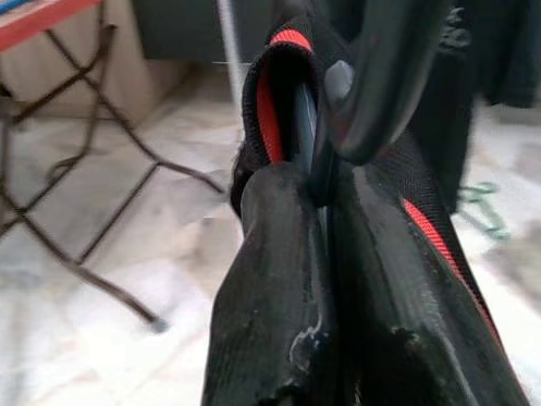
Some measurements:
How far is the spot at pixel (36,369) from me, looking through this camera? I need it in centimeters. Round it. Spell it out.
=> Eighty-seven centimetres
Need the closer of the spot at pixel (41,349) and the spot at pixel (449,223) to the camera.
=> The spot at pixel (449,223)
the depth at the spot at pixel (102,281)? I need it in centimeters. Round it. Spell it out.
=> Ninety centimetres
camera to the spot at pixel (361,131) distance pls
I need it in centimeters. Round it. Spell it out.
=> Seven centimetres
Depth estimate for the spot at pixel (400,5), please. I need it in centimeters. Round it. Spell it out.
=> Five centimetres
